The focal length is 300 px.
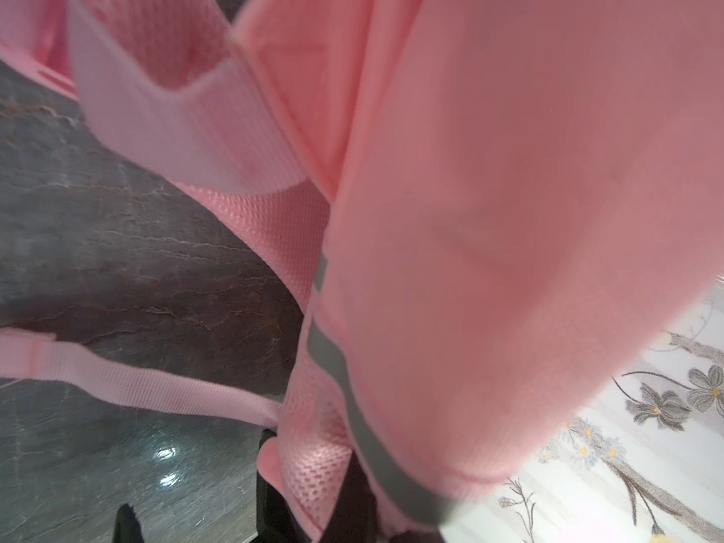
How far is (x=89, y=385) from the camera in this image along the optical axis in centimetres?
15.6

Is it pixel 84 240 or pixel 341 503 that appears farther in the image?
pixel 84 240

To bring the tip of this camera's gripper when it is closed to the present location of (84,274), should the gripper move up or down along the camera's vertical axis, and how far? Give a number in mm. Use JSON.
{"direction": "up", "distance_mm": 49}

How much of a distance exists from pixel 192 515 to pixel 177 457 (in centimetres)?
9.5

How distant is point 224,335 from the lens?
21.2 centimetres

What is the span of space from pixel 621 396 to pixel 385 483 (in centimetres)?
83.4

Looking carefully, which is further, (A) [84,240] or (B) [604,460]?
(B) [604,460]

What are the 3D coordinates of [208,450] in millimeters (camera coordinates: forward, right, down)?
(259, -125, 138)

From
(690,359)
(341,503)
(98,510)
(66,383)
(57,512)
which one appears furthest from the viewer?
(690,359)

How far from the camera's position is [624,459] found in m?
0.613

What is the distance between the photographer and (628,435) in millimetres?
618

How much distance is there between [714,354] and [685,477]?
0.788 feet

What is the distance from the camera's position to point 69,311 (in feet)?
0.458

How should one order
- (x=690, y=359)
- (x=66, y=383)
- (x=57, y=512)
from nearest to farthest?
(x=66, y=383)
(x=57, y=512)
(x=690, y=359)

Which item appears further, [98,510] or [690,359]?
[690,359]

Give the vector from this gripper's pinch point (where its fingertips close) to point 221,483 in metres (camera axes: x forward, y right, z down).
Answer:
(0.203, -0.138, 0.138)

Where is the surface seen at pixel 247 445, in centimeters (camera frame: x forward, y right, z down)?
(30.0, -10.9, 15.6)

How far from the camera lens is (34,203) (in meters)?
0.116

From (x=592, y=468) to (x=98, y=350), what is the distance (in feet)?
2.886

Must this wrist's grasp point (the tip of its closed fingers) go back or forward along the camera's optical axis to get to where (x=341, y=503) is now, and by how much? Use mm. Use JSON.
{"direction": "back", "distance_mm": 30}

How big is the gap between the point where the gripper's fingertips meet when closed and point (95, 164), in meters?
0.141

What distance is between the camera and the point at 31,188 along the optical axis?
0.372 ft

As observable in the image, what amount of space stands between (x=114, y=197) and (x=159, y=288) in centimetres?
4.9

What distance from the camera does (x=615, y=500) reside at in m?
0.607

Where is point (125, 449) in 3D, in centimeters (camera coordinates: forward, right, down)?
(19.6, -14.3, 10.1)

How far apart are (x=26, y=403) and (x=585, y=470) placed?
2.918ft

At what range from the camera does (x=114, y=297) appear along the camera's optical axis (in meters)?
0.150
